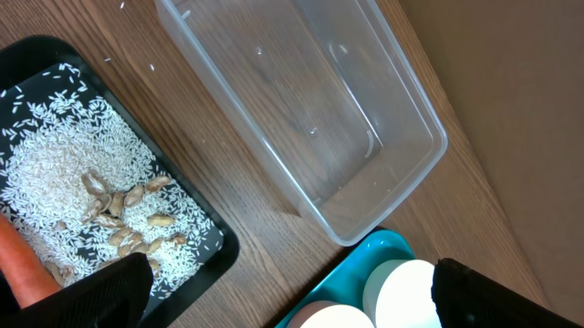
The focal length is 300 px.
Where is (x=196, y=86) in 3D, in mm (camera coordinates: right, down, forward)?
(-109, -89, 334)

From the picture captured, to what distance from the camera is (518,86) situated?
15.12 inches

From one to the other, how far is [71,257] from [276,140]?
24.1 cm

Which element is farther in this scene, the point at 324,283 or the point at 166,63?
the point at 324,283

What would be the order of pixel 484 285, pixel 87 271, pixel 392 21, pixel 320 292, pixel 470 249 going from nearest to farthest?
pixel 484 285
pixel 87 271
pixel 320 292
pixel 392 21
pixel 470 249

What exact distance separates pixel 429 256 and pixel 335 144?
23.8 centimetres

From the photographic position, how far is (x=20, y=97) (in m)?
0.269

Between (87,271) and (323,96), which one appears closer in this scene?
(87,271)

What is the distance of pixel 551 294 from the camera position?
55.0 centimetres

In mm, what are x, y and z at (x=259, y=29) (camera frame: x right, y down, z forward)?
(-41, -167, 364)

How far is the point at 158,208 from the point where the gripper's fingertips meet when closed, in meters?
0.258

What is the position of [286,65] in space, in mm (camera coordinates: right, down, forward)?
(-8, -127, 377)

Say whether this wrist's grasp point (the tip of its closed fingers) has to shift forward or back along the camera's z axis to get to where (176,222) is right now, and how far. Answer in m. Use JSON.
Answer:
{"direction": "forward", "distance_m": 0.222}

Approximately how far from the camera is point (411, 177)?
0.327 metres

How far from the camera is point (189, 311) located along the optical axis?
12.75 inches

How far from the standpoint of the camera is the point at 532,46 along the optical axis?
347mm

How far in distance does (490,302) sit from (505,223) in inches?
22.60

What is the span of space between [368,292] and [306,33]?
35.3cm

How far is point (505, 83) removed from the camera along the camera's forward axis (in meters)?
0.396

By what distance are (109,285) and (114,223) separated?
25.7 centimetres

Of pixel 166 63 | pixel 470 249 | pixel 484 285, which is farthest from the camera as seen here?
pixel 470 249

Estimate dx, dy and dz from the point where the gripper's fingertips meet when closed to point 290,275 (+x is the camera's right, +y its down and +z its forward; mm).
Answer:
(-2, 106, 276)

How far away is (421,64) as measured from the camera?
0.461m

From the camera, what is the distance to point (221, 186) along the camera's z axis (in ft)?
1.121

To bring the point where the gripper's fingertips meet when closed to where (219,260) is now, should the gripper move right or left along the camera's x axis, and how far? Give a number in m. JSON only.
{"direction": "left", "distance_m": 0.081}

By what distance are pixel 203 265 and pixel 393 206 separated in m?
0.217

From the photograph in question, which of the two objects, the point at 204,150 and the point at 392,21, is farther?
the point at 392,21
